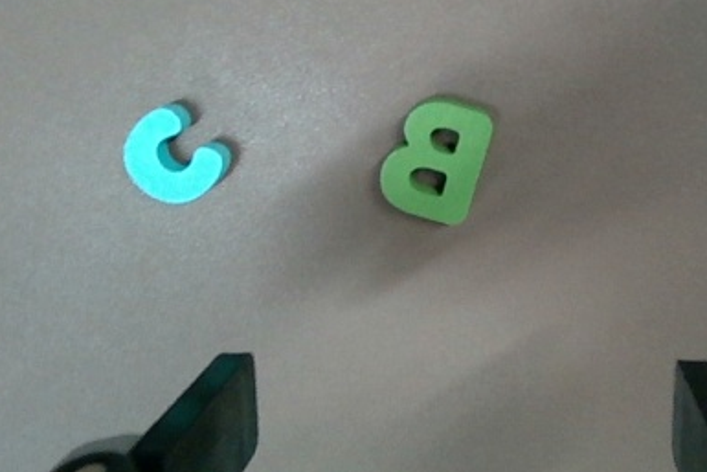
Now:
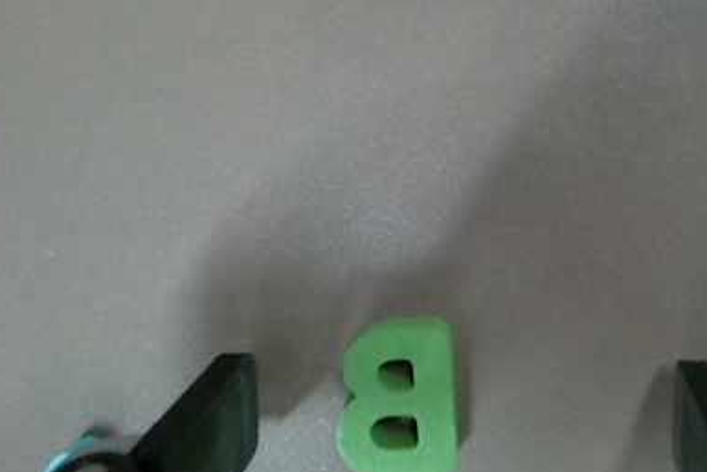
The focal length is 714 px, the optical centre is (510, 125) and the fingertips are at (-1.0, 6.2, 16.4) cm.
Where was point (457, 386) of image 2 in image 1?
[486, 163]
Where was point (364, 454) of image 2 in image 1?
[399, 188]
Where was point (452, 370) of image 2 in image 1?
[487, 151]
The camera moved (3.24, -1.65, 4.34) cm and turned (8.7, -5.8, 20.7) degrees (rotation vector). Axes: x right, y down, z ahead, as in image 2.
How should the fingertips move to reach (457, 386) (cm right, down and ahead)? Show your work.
In image 1: (486, 163)
Lens distortion: small
With the camera's turn undone = (486, 163) rotated by (-8.7, 5.8, -20.7) degrees = (592, 265)
Disparity in x = 592 - 457 = 135 px
Pixels from centre = 592 - 510 = 82 px
Depth = (focal length * move right - pixels from centre * move ahead) / disparity = (714 * 3.24 - 82 * 4.34) / 135 = (2313.36 - 355.88) / 135 = 1957.48 / 135 = 14.5 cm
Right of the camera = (x - centre x) * depth / focal length = (457 - 510) * 14.5 / 714 = -1.1 cm
Down from the camera = (y - centre y) * depth / focal length = (386 - 125) * 14.5 / 714 = 5.3 cm
From the fingertips = (right, down, depth) - fingertips = (-1.1, 5.3, 14.5) - (-1.0, 6.2, 16.4) = (-0.1, -0.9, -1.9) cm
If I closed now, would that point be between the fingertips? maybe
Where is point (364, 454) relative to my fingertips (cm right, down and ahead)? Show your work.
In image 1: (399, 188)
Lens distortion: small
With the camera's turn undone = (399, 188) rotated by (-8.7, 5.8, -20.7) degrees = (518, 320)
Disparity in x = 518 - 364 = 154 px
Pixels from centre = 518 - 510 = 8 px
Depth = (focal length * move right - pixels from centre * move ahead) / disparity = (714 * 3.24 - 8 * 4.34) / 154 = (2313.36 - 34.72) / 154 = 2278.64 / 154 = 14.8 cm
Right of the camera = (x - centre x) * depth / focal length = (364 - 510) * 14.8 / 714 = -3.0 cm
Down from the camera = (y - centre y) * depth / focal length = (454 - 125) * 14.8 / 714 = 6.8 cm
From the fingertips = (right, down, depth) - fingertips = (-3.0, 6.8, 14.8) - (-1.0, 6.2, 16.4) = (-2.0, 0.6, -1.6) cm
If I closed now, would that point be between the fingertips? maybe
